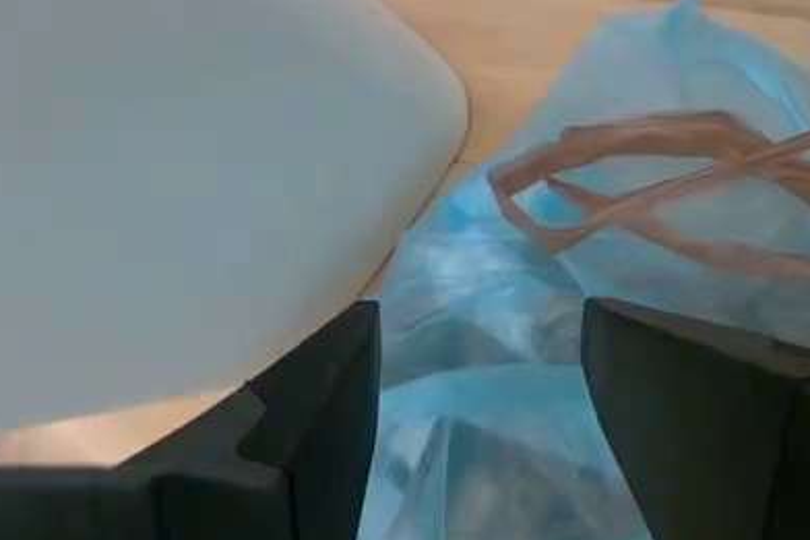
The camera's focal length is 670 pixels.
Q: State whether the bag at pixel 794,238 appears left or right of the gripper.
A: Easy: right.
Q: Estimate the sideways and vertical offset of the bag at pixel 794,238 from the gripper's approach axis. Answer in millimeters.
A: Move 111 millimeters right and 30 millimeters down.
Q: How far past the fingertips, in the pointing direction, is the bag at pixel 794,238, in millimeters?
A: 104 millimeters forward.
